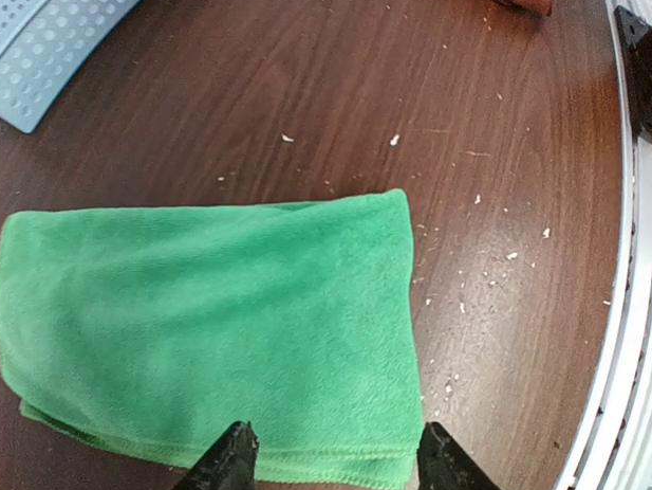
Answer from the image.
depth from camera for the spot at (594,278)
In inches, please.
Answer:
Looks like 7.6 inches.
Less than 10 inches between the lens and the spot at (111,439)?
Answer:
Yes.
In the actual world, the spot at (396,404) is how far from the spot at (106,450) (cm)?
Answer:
~18.9 centimeters
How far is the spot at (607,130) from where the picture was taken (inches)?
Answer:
Estimated at 8.7 inches.
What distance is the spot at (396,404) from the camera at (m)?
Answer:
The camera is 0.163 meters from the spot at (396,404).
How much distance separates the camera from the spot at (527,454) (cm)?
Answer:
I'd estimate 17.0 centimeters.
